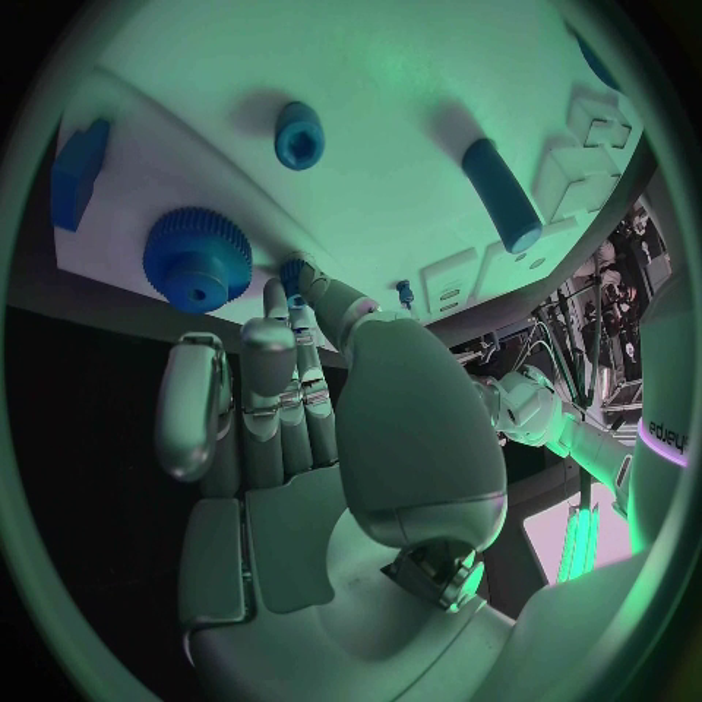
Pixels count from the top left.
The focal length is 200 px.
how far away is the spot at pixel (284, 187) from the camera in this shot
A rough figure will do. Somewhere near 6 cm.
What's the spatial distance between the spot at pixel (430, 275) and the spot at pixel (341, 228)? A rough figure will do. The distance is about 10 cm.
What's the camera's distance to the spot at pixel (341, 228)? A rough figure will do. Depth: 9 cm.
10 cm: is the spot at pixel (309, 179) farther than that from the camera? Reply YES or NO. NO
